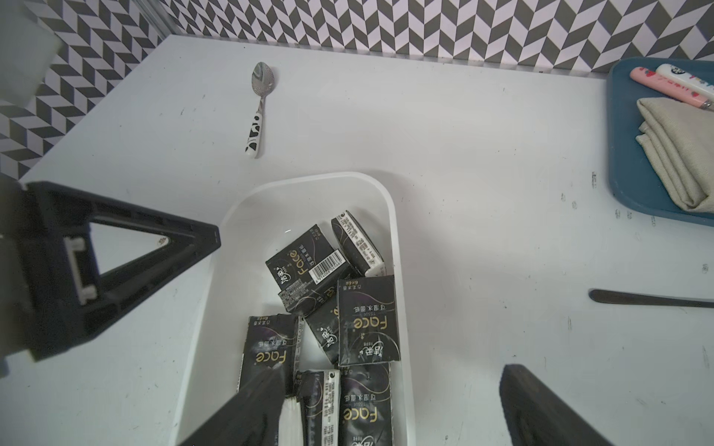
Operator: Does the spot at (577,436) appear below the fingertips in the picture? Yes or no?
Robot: Yes.
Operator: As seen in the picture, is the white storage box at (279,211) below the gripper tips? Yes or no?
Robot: No.
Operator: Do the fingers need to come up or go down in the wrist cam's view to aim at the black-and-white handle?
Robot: Up.
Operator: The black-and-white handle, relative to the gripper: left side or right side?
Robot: Left.
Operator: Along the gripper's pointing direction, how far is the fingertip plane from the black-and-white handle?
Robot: Approximately 30.9 centimeters.
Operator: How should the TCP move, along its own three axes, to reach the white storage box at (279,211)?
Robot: Left 10.6 centimeters, down 2.0 centimeters, forward 19.8 centimeters.
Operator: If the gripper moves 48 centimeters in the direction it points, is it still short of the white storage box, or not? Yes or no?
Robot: No.
